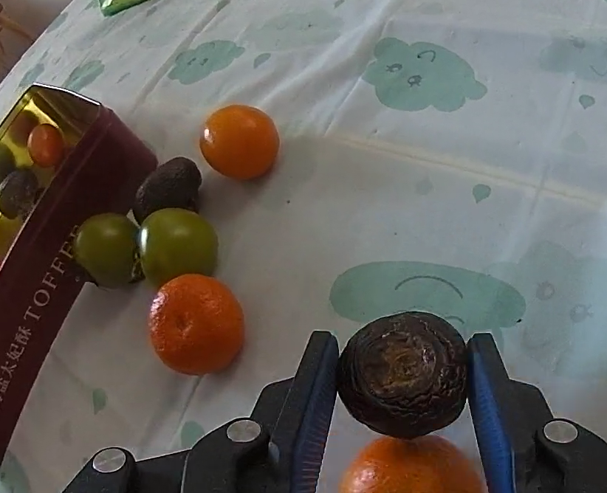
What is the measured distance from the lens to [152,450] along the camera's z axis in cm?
17.5

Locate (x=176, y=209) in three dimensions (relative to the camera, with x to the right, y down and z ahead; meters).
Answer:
(-0.054, -0.015, 0.189)

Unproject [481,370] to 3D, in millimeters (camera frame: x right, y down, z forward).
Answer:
(40, 29, 95)

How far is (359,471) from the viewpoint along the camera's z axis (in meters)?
0.113

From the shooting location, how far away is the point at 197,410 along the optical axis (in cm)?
17.4

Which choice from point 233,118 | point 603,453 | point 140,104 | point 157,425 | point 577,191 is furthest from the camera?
point 140,104

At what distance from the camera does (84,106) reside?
250mm

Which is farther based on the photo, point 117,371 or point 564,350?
point 117,371

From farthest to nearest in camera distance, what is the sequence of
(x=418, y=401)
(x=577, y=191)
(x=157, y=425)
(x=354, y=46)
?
1. (x=354, y=46)
2. (x=157, y=425)
3. (x=577, y=191)
4. (x=418, y=401)

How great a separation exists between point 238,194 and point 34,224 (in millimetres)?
112

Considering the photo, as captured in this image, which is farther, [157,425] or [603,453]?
[157,425]

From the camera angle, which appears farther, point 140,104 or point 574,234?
point 140,104

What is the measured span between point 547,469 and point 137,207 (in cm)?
20.0

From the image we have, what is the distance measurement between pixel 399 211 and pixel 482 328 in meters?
0.058

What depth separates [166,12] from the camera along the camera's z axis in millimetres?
377

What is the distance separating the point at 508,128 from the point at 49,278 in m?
0.241

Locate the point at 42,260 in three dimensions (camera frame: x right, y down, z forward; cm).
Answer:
(-14.1, 0.9, 21.5)

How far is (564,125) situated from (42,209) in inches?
9.89

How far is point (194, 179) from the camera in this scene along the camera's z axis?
209 millimetres

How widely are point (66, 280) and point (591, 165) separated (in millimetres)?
264

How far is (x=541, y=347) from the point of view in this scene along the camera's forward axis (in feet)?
0.429

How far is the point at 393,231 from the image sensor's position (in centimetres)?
17.3

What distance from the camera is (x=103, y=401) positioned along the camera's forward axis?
7.80 inches
